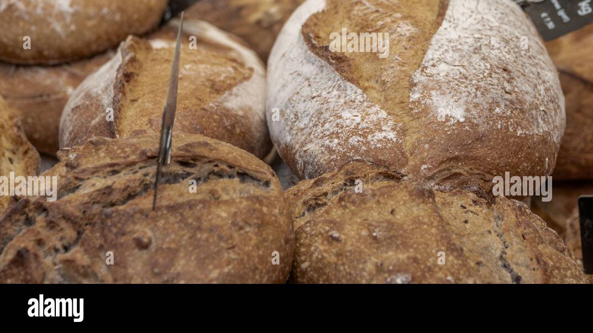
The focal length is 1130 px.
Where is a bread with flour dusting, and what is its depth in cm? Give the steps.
Pixel: (419, 82)
Edge pixels: (268, 67), (560, 90)
Apparent size = sqrt((560 - 268)^2 + (90 - 67)^2) = 293 px
Physical size ≈ 22.0 cm
Depth = focal length * physical size / apparent size = 1130 * 22.0 / 293 = 84.8 cm
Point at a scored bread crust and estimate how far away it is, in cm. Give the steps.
Pixel: (418, 234)
Edge pixels: (293, 215), (577, 265)
Apparent size = sqrt((577 - 293)^2 + (265 - 215)^2) = 288 px
Physical size ≈ 18.3 cm
Depth = focal length * physical size / apparent size = 1130 * 18.3 / 288 = 71.8 cm
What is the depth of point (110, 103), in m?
0.884
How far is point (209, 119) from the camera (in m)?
0.881
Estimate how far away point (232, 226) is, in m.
0.674
